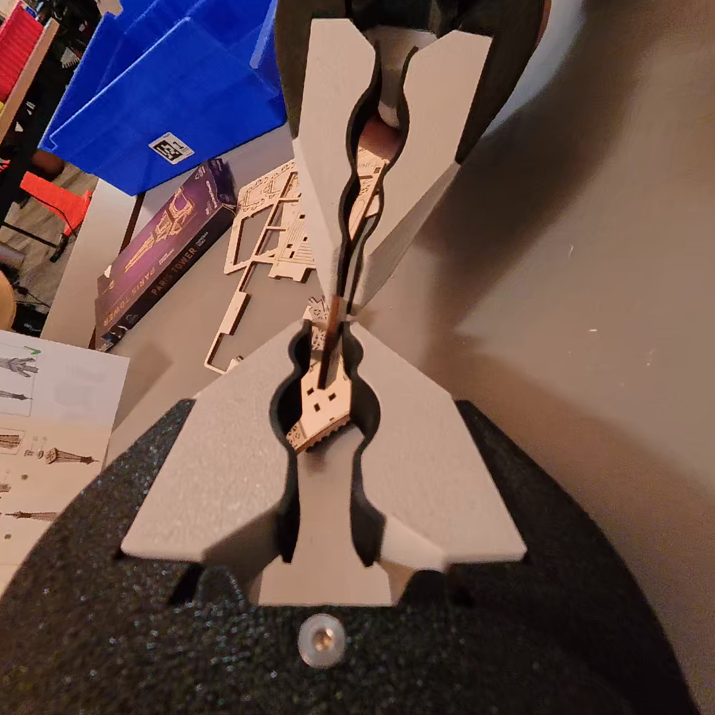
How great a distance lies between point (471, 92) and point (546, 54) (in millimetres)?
134

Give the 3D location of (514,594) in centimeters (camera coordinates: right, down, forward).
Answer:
(2.3, 3.5, 6.0)

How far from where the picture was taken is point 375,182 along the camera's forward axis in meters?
0.266

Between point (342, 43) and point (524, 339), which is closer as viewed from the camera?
point (342, 43)

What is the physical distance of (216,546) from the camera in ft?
0.204

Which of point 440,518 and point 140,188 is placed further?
point 140,188

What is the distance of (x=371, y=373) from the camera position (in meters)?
0.107

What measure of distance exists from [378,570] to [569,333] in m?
0.129

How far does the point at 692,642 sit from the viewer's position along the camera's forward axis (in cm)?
12.3

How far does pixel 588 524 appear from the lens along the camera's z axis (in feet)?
0.235

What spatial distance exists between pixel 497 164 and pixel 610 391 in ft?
0.435

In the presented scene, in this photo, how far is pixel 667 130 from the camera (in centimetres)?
18.3

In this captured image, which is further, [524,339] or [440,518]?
[524,339]

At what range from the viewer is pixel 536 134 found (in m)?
0.216

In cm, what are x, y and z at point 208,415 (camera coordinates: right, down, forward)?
(-3.5, 1.3, 8.9)

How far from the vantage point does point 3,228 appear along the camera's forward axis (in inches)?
173.43

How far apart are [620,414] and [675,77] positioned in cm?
15.3

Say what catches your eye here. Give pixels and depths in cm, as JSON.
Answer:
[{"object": "grey desk", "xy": [623, 251], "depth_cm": 17.3}, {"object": "blue bin", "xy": [179, 60], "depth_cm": 29.8}, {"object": "purple box", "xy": [164, 256], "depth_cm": 34.9}, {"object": "punched-out wooden sheet", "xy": [262, 241], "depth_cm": 30.4}, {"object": "thin dark-edged strip", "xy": [328, 350], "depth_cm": 14.5}]
